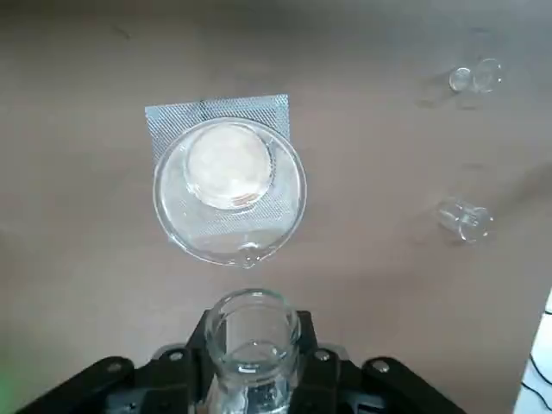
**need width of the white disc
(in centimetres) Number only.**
7.7

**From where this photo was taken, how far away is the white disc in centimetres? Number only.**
30.6

